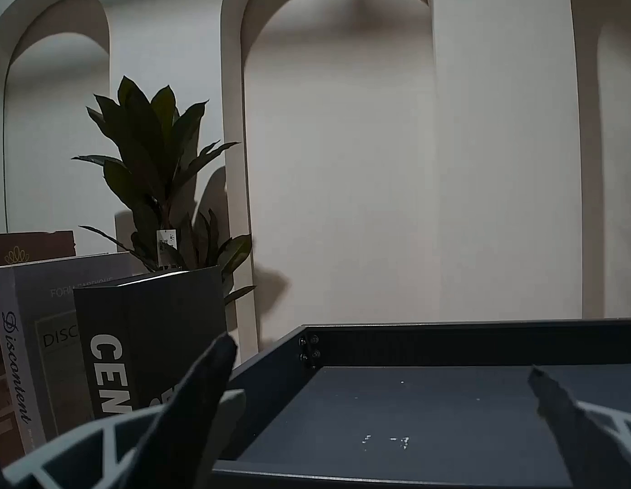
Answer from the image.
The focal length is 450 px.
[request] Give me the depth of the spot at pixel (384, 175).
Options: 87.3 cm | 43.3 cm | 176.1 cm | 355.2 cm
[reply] 176.1 cm
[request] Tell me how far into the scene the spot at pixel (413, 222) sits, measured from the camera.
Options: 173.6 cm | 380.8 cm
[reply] 173.6 cm
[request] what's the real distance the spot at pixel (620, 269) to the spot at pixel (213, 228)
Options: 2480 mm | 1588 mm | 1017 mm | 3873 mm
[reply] 1588 mm
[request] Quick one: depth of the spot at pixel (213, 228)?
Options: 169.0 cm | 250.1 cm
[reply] 169.0 cm
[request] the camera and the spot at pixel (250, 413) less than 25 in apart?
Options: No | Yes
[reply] Yes
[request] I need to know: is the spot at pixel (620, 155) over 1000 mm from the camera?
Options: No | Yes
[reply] Yes
